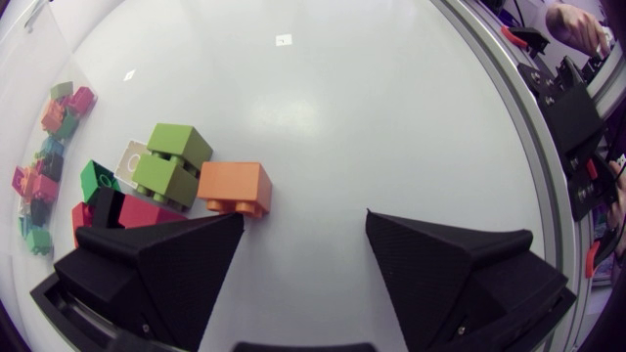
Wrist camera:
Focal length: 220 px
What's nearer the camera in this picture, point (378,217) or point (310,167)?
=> point (378,217)
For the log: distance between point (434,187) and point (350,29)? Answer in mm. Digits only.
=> 170
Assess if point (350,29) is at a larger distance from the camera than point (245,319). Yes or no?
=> Yes.
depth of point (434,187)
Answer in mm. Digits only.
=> 126
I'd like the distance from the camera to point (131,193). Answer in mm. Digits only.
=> 134
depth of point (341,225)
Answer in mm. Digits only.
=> 121
